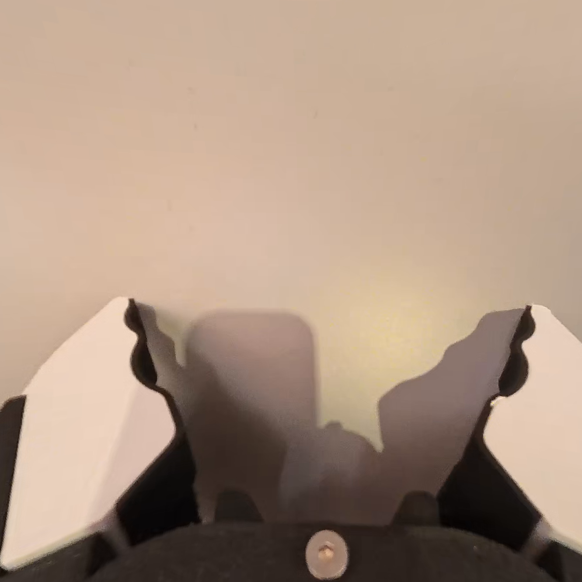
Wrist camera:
### Where along the depth axis is the spot at (514, 132), counting from the camera?
5.4 in

### What's the distance from my viewpoint to the spot at (5, 145)?
6.2 in

### Does the camera see the spot at (248, 278) at a greater distance than the spot at (12, 0)? Yes or no?
no

### Checking: how far is the spot at (552, 277) from my camera right now?
4.9 in

### What's the depth of the spot at (145, 78) in this frame?
6.2 in

### distance camera the spot at (485, 322)
4.9 in

### Could you work out the distance between the spot at (5, 145) and the spot at (248, 278)?
4.4 in

